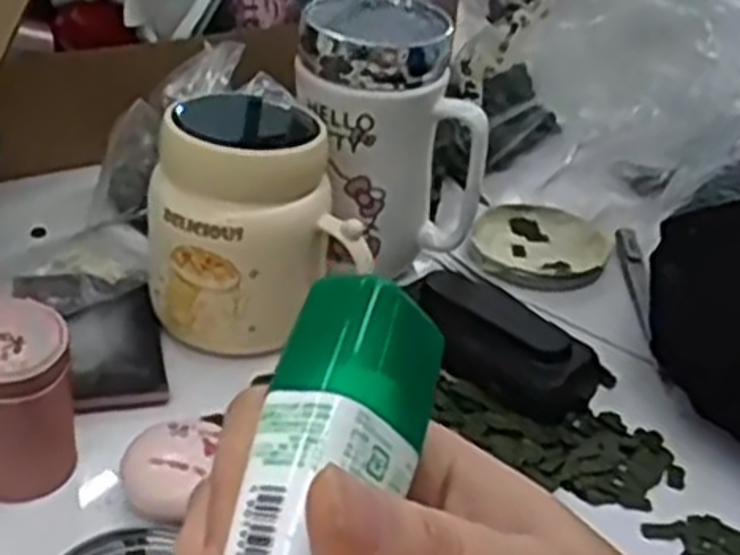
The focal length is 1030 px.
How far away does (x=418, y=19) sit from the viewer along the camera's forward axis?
1.671 feet

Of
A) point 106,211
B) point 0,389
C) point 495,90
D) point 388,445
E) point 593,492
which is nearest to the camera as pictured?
point 388,445

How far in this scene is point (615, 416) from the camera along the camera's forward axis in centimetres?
48.7

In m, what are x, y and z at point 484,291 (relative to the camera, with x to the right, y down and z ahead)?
(0.055, 0.007, 0.497)

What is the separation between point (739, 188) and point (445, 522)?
13.93 inches

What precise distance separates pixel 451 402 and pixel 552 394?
46 mm

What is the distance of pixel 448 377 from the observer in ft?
1.629

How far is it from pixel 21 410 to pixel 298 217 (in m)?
0.148

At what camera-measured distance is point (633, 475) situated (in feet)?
1.501

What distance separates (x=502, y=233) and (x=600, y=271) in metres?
0.067

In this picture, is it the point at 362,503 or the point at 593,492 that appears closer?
the point at 362,503

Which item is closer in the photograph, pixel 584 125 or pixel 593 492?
pixel 593 492

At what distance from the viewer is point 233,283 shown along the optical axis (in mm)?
465

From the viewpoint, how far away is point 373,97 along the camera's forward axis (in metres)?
0.491

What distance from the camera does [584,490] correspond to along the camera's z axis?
44.8cm

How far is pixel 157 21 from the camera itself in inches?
24.27

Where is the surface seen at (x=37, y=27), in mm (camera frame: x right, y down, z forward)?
(-197, -148, 605)

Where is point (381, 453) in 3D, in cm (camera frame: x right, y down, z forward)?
(0.2, 3.4, 19.8)

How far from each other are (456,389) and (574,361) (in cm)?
5.9

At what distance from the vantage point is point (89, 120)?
608 millimetres

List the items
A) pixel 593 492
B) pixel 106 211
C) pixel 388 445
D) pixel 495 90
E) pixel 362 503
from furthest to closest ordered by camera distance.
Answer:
pixel 495 90 → pixel 106 211 → pixel 593 492 → pixel 388 445 → pixel 362 503

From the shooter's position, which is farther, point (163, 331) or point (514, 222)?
point (514, 222)

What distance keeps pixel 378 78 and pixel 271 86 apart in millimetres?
110
